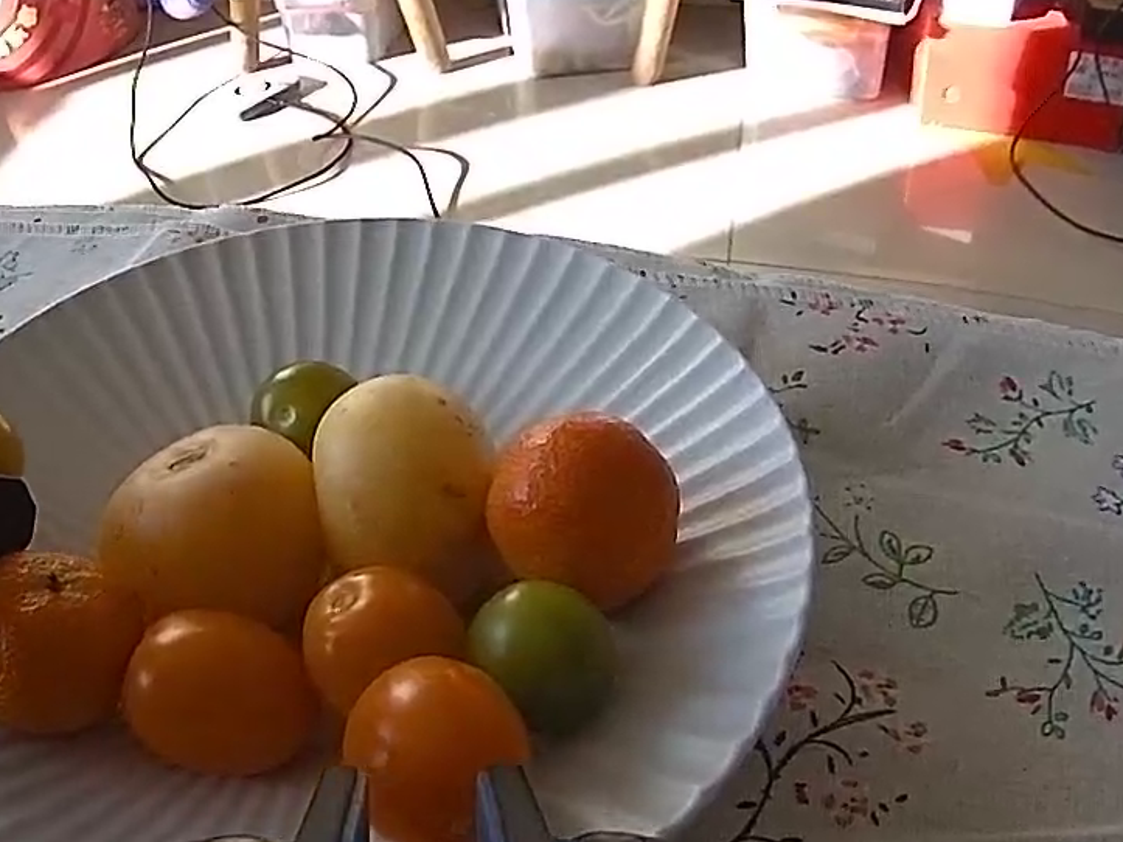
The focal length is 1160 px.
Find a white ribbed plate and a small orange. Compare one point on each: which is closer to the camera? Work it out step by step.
White ribbed plate: pixel (182, 311), depth: about 30.2 cm
Small orange: pixel (434, 746), depth: about 17.9 cm
Comparison: 17.9 < 30.2
Closer to the camera: small orange
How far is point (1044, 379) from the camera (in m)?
0.296
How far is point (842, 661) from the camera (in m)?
0.241
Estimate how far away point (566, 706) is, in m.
0.201
